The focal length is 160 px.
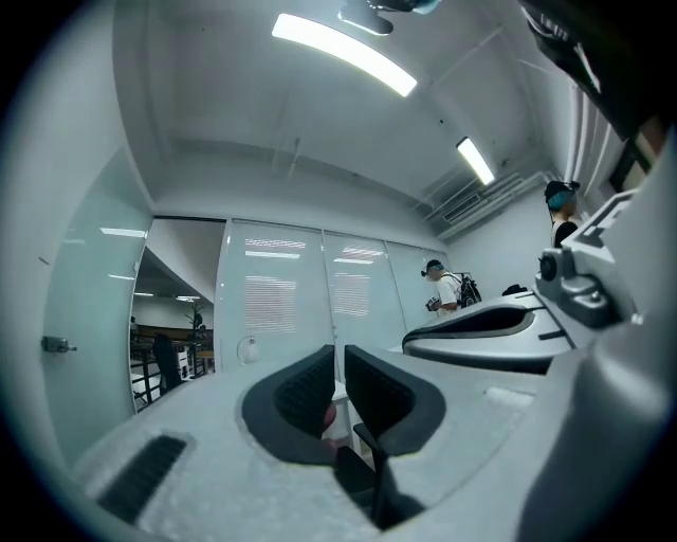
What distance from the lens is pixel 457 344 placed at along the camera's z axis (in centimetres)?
7.2

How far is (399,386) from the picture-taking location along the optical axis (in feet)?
0.187

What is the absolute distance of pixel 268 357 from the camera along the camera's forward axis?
1.311m

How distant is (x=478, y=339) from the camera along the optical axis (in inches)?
2.62

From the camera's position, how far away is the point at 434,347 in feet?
0.262

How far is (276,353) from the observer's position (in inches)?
53.55

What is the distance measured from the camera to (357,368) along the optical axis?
0.293 feet

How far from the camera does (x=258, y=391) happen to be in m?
0.049

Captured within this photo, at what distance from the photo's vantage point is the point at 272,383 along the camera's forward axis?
55 millimetres
